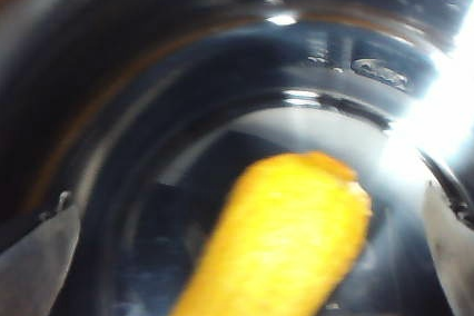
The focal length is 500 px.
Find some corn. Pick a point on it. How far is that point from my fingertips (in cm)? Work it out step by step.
Where the fingertips would meet: pixel (254, 207), depth ≈ 13.4 cm
Corn: pixel (269, 268), depth ≈ 13.6 cm
Ahead = object depth − fingertip depth = 13.6 − 13.4 = 0.2 cm
Right of the fingertips ≈ 0.4 cm
Down from the fingertips ≈ 1.7 cm
Total distance = √(ahead² + right² + down²) = √(0.2² + 0.4² + 1.7²) = 1.8 cm
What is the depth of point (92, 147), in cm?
18.1
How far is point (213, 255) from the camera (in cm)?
14.3
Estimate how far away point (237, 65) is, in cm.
19.0
